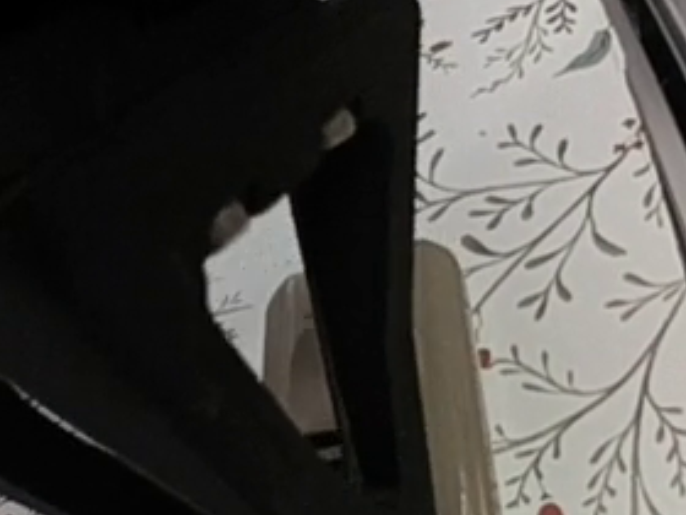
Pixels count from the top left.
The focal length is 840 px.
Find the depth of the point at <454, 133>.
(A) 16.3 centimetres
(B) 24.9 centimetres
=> B
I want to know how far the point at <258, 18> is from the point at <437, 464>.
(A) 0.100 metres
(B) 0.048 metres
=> A
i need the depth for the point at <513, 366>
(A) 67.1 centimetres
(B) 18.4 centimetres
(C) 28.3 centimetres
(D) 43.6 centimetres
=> B
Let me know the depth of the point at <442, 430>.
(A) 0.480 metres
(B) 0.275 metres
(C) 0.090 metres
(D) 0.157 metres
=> D
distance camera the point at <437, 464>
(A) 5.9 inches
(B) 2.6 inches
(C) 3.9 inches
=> A
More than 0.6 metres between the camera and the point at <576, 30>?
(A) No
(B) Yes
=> A
